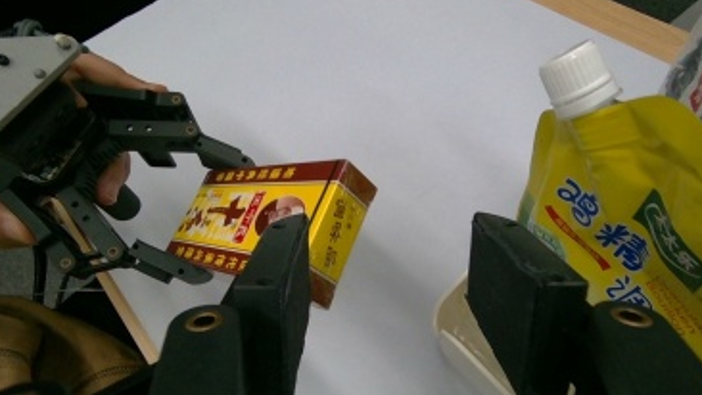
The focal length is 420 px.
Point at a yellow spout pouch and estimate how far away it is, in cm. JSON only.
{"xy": [641, 202], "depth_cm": 14.6}
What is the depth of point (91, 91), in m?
0.233
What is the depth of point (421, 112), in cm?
40.4
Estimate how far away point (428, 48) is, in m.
0.443
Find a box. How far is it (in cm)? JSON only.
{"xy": [252, 196], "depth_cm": 20.8}
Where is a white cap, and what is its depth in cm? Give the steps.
Location: (582, 87)
Opposite edges: (564, 54), (592, 110)
Apparent size = √((592 - 564)² + (110 - 54)²) = 63 px
Actual size ≈ 2.1 cm
Distance = focal length × actual size / apparent size = 420 × 2.1 / 63 = 14.0 cm
